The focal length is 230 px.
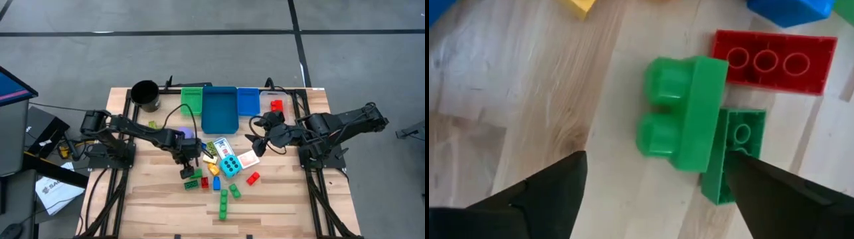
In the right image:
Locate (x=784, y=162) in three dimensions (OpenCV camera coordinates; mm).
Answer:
(123, 37, 201)

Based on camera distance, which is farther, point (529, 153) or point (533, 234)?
point (529, 153)

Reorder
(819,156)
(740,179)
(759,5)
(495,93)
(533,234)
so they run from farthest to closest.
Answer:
(819,156) → (759,5) → (495,93) → (740,179) → (533,234)

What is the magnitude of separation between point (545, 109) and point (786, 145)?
192 millimetres

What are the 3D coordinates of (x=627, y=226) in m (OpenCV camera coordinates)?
(-0.010, 0.075, 0.161)

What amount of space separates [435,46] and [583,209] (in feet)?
0.387

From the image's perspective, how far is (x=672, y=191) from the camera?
0.168 meters

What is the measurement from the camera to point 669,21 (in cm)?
14.4

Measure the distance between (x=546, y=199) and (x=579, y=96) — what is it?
0.077 m

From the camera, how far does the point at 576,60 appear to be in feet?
0.428

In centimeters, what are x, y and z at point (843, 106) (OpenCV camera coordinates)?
(18.6, -1.2, 21.4)

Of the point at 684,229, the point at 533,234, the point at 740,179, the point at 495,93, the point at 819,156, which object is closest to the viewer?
the point at 533,234

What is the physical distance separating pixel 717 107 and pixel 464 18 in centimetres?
13.5

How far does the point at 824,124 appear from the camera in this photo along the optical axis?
0.209 meters

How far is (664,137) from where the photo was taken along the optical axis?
0.129 m

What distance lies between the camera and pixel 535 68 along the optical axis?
0.407 feet

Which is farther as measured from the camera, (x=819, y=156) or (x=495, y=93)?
(x=819, y=156)

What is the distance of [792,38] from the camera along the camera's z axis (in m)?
0.135

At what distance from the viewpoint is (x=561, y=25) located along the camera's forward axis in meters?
0.124

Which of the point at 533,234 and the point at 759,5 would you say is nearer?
the point at 533,234

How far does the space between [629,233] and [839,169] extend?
216 millimetres

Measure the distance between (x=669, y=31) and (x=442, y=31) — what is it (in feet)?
0.387

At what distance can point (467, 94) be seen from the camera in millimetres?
116
